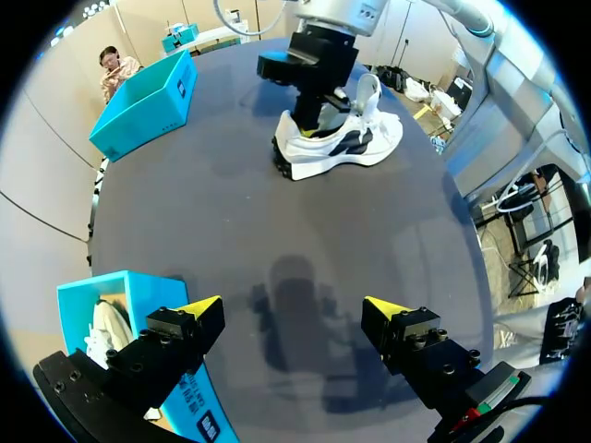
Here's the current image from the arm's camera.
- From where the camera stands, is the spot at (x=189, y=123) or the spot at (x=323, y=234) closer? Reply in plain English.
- The closer one is the spot at (x=323, y=234).
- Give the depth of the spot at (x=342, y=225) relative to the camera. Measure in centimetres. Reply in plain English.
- Depth: 32.9 cm.
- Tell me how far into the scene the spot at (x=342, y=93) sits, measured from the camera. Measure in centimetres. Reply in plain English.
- 20.1 cm or so.
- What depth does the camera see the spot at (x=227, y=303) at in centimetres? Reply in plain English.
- Close to 28.8 cm.
